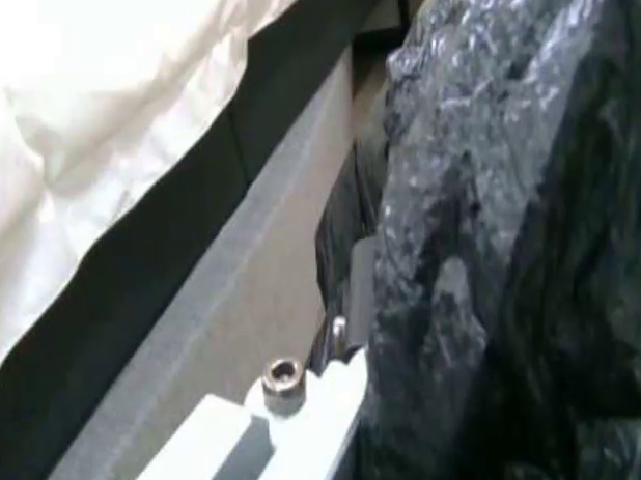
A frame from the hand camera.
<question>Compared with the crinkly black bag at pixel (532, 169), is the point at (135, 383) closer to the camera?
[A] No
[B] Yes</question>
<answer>[A] No</answer>
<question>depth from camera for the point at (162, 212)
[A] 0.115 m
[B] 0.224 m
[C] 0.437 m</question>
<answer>[C] 0.437 m</answer>
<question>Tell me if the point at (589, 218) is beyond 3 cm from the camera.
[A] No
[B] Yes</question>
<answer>[B] Yes</answer>
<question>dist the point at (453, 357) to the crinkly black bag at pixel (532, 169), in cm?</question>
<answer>2.1 cm</answer>
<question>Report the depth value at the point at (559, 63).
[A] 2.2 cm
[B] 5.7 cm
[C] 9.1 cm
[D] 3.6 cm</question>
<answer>[B] 5.7 cm</answer>
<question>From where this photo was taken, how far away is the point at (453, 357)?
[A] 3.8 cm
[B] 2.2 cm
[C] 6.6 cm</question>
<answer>[C] 6.6 cm</answer>
